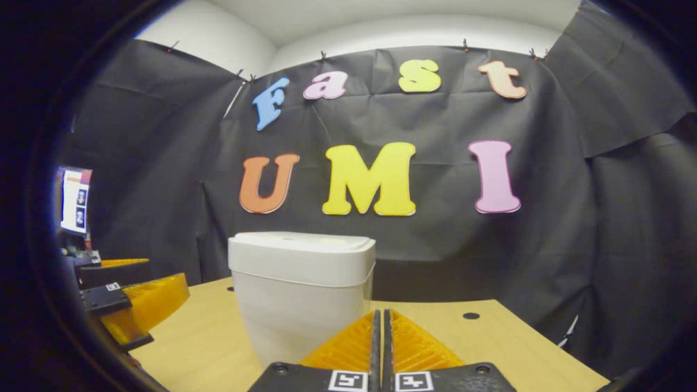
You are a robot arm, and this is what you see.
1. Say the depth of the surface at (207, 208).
101.8 cm
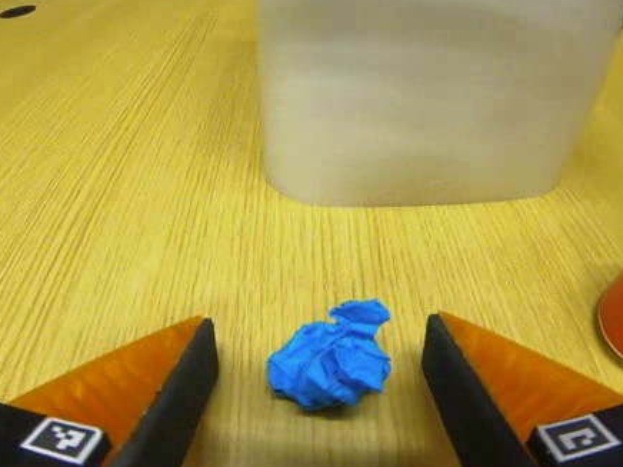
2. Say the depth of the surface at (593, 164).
25.7 cm
